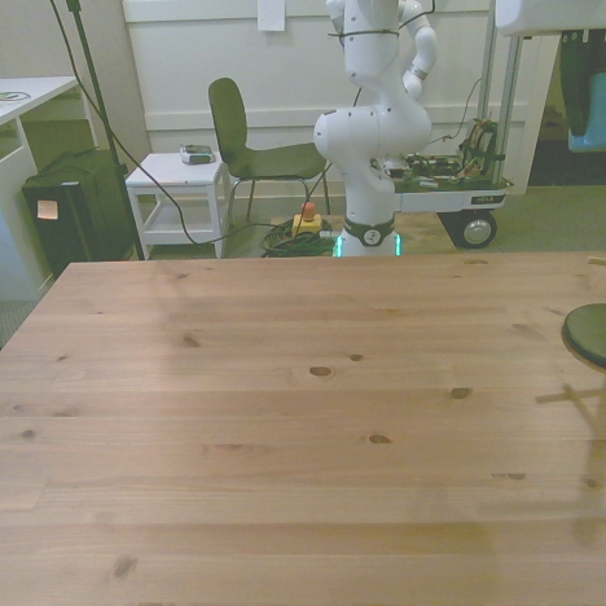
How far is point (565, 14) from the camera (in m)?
0.485
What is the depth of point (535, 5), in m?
0.475
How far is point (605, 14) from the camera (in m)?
0.496
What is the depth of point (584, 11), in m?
0.489
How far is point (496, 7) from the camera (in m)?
0.498
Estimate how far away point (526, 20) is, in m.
0.478
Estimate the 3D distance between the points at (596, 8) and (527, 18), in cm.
7.7
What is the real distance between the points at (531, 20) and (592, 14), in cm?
6.8
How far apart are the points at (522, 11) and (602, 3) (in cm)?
9.0
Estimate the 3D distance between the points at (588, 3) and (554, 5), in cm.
3.8
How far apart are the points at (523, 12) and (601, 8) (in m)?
0.088
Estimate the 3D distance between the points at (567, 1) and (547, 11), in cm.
2.4
